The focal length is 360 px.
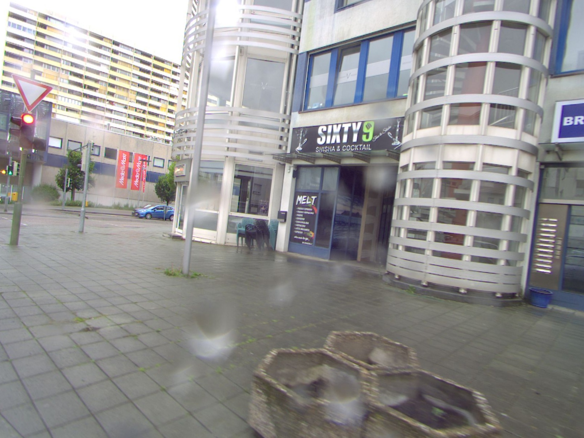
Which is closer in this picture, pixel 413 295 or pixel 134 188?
pixel 413 295

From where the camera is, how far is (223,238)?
45.9ft

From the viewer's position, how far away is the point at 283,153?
13.7m

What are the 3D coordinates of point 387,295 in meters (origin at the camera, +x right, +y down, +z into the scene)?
(1.87, 1.43, 6.97)

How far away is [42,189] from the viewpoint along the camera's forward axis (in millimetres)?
44288

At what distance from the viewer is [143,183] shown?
51187mm

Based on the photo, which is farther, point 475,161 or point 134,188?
point 134,188

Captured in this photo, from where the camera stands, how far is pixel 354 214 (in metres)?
12.7

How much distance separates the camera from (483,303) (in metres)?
7.01

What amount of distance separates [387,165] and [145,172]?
47458 mm

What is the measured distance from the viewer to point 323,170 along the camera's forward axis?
1240cm

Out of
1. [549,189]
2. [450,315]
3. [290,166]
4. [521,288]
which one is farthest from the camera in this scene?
[290,166]

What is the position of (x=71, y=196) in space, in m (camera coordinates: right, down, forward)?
(-31.85, -3.16, 52.15)

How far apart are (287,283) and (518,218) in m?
5.50

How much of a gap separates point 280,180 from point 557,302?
940 cm

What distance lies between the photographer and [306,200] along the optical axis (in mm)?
12812

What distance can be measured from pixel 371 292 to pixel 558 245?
173 inches

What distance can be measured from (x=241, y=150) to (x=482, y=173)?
9.16 m

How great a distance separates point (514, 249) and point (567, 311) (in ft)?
5.09

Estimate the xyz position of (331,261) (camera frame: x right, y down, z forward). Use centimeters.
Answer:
(130, 134, 1168)

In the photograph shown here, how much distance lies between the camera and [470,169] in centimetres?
825

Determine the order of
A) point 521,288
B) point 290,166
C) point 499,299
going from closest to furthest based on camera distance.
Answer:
point 499,299
point 521,288
point 290,166

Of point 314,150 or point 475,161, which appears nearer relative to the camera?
point 475,161
